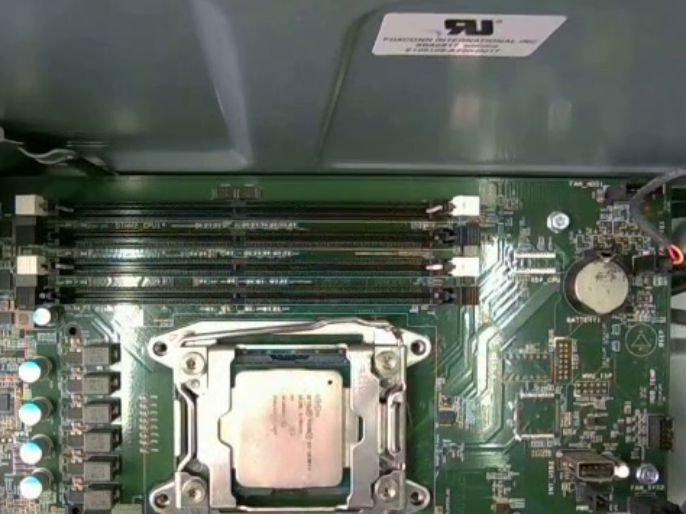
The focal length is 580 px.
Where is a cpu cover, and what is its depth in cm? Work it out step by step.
Location: (375, 413)
Opposite edges: (177, 425), (406, 423)
Size in the image = sqrt((406 - 177)**2 + (425 - 423)**2) = 229 px
True size ~ 8.2 cm
Distance = focal length * true size / size in the image = 580 * 8.2 / 229 = 20.8 cm
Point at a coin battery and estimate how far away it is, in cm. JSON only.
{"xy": [598, 285], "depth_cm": 20.7}
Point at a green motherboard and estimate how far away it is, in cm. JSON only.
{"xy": [527, 378], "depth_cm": 21.3}
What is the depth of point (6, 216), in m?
0.21
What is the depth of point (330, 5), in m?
0.09
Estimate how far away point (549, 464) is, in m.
0.21
